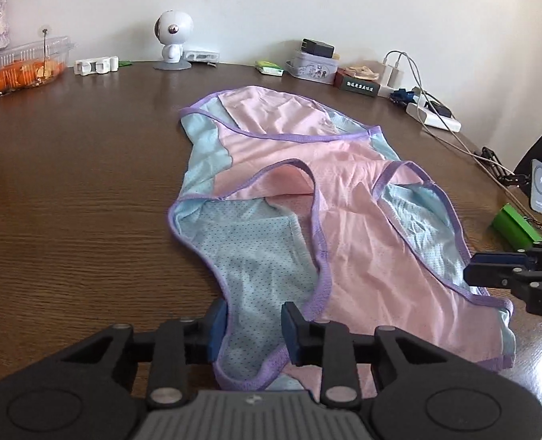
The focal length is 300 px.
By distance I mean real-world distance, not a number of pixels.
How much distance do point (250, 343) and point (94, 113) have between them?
0.37 meters

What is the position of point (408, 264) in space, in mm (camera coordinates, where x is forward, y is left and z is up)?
(227, -113, -35)

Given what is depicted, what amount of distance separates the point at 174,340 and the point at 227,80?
1.802ft

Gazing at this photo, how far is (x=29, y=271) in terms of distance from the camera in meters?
0.16

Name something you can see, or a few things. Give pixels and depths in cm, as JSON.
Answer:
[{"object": "brown wooden table", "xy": [56, 204], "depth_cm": 20.7}]

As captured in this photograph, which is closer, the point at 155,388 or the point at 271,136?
the point at 155,388

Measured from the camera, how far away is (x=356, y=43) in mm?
670

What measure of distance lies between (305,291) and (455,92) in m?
0.96

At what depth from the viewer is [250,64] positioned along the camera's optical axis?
675 mm

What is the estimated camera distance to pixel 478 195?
1.280 feet

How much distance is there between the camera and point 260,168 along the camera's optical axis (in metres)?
0.28

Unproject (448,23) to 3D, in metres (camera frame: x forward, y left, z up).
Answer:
(0.624, -0.528, 0.583)

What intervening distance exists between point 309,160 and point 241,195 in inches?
3.91

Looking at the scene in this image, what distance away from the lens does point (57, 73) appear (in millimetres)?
471

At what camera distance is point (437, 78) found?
0.75 meters

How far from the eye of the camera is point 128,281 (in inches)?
6.78

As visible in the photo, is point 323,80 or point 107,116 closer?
point 107,116

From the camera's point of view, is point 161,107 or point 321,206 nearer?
point 321,206
